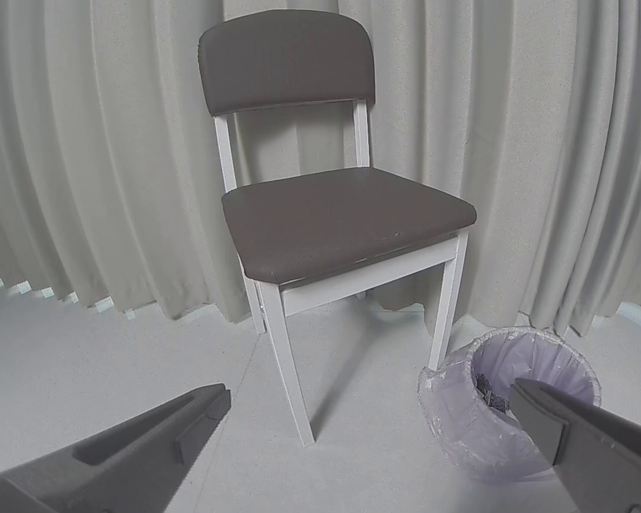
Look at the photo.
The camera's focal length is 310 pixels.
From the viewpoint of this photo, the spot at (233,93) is 56.0 centimeters away.
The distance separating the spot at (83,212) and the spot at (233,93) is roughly 61.3 centimeters.
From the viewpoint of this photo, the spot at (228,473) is 53.2 centimeters away.
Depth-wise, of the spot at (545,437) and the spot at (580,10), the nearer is the spot at (545,437).
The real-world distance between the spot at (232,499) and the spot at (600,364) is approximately 95.1 centimeters.
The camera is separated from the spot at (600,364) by 60.1 centimeters.
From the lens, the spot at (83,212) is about 79.0 centimeters away.
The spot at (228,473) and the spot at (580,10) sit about 116.7 centimeters from each other.
